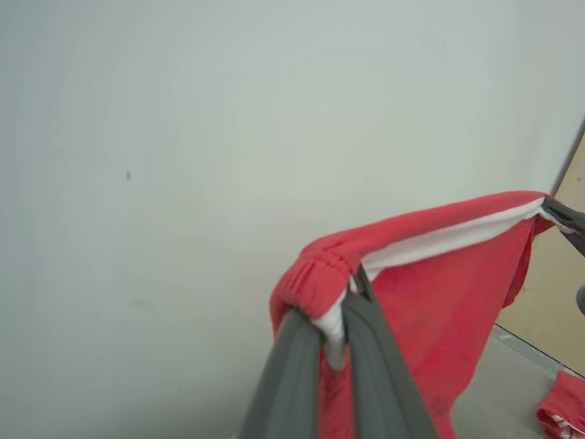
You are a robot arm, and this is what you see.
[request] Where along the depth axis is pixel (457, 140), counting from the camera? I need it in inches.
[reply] 18.5 in
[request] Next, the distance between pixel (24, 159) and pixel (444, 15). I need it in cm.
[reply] 50.6 cm
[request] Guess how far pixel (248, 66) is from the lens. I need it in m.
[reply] 0.295 m
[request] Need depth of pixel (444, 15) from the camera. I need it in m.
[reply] 0.386 m
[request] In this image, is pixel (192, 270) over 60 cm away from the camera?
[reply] no
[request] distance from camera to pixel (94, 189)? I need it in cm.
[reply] 27.7 cm
